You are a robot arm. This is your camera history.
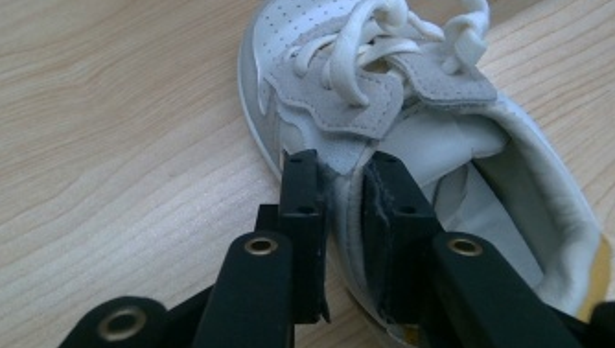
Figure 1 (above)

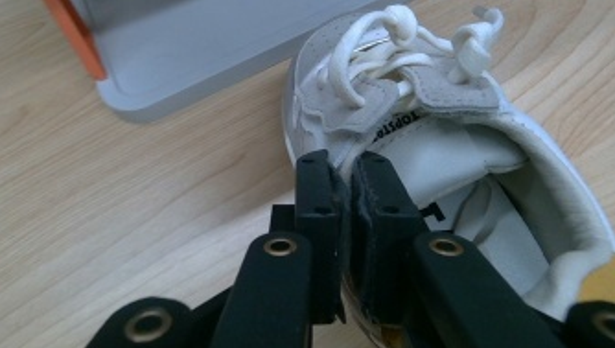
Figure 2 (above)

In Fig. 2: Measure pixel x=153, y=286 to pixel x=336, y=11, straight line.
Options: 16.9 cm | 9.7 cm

16.9 cm

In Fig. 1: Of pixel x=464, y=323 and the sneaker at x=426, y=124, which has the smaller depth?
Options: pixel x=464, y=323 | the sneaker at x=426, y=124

pixel x=464, y=323

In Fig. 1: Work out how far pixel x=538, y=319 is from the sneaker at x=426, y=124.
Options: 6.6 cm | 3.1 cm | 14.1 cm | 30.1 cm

6.6 cm

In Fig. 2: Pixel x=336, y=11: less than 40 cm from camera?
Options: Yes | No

Yes

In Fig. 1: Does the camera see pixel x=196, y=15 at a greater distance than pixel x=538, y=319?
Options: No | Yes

Yes

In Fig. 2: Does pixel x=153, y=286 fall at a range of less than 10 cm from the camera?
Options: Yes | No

No

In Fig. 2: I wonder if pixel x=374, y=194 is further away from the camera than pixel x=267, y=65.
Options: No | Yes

No

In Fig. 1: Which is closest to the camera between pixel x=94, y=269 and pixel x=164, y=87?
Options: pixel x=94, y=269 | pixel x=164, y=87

pixel x=94, y=269

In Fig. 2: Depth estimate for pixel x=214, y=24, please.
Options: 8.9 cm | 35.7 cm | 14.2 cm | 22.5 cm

22.5 cm

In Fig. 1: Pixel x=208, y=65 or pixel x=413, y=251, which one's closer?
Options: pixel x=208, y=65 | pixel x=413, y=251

pixel x=413, y=251

